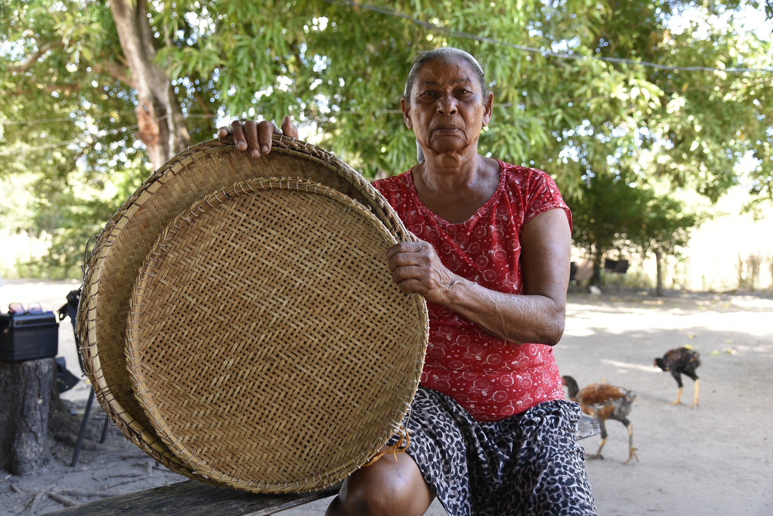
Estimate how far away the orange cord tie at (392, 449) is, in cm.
144.3
